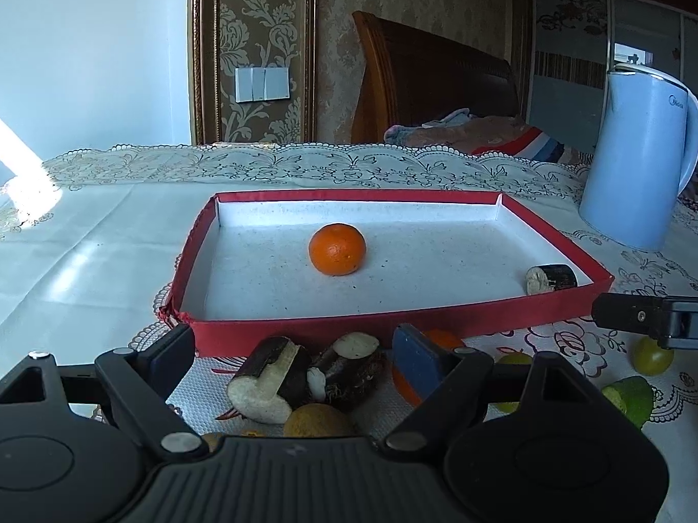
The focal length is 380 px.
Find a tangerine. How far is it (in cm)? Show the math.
Pixel: (337, 249)
Opposite edges: (308, 249), (366, 249)
Size in pixels = 366 − 308 = 58 px
Actual size ≈ 4.4 cm
Depth = focal length × actual size / size in pixels = 380 × 4.4 / 58 = 28.8 cm
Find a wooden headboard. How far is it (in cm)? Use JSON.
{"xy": [427, 77], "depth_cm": 139.5}
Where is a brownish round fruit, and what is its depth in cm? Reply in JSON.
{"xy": [317, 422], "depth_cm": 14.9}
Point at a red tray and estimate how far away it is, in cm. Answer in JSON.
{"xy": [375, 325], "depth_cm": 20.2}
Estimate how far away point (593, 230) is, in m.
0.392
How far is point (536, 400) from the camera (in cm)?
6.6
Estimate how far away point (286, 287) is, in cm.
28.2
